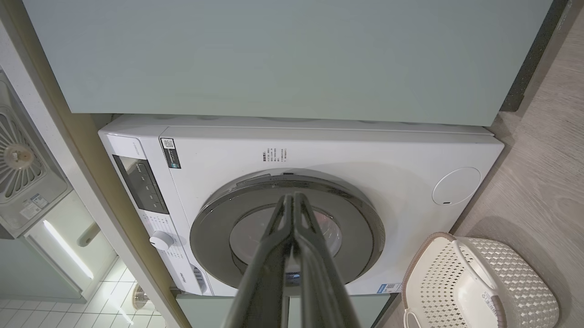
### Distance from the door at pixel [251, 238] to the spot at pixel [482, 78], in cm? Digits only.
58.5

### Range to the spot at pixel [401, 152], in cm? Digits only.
43.8

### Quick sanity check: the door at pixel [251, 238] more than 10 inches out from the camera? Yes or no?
Yes

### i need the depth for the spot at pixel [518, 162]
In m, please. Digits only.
0.445

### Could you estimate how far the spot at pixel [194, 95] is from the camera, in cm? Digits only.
37.1

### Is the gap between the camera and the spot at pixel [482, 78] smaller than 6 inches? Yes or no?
No

